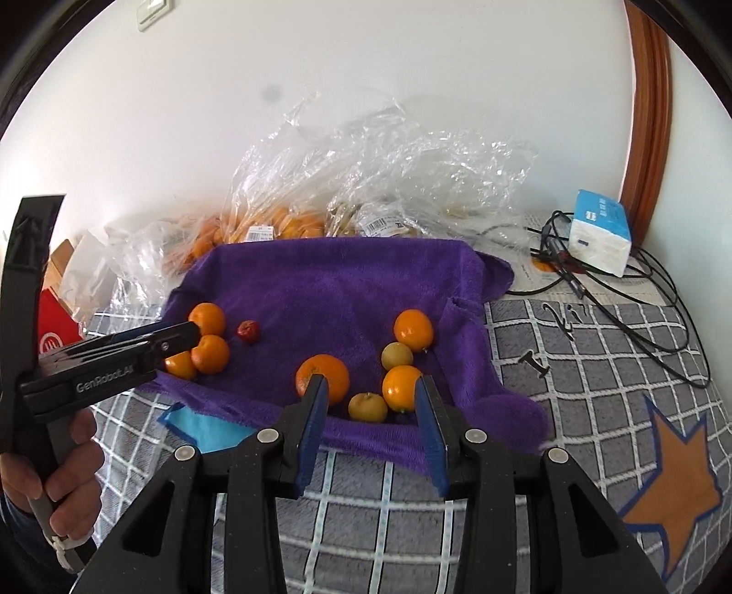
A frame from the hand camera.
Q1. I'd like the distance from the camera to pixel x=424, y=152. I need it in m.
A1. 0.299 meters

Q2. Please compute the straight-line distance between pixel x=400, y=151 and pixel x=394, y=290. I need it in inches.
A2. 7.5 inches

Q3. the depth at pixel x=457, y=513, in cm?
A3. 14.4 centimeters

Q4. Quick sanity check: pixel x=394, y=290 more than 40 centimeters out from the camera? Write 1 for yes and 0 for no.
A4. 0

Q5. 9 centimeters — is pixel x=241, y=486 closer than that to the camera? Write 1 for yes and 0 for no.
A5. 1

